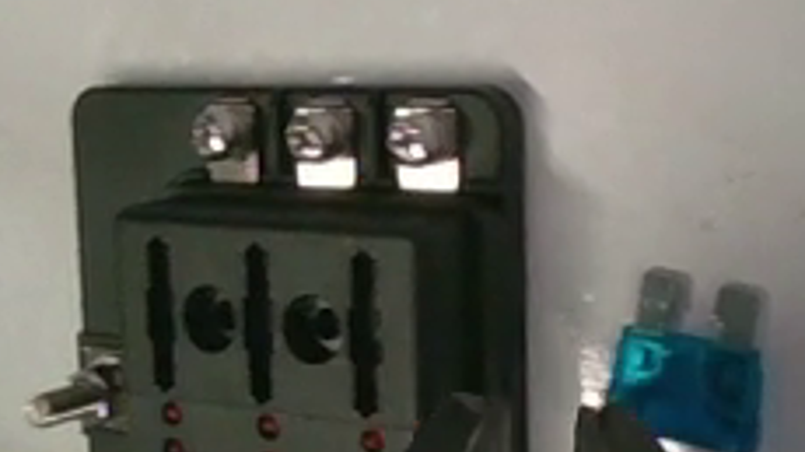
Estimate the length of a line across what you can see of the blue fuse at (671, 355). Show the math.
Real span ≈ 1.7 cm
Opposite edges: (622, 344), (762, 376)
Span in the image = √((762 - 622)² + (376 - 344)²) = 144 px
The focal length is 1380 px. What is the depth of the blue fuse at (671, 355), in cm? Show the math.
Distance = focal length · real span / span in the image = 1380 · 1.7 / 144 = 16.3 cm
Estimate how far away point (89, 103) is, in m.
0.193
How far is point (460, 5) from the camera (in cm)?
17.1
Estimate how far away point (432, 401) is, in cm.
15.9
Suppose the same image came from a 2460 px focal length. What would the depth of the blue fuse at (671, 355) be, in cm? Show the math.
Distance = focal length · real span / span in the image = 2460 · 1.7 / 144 = 29.0 cm
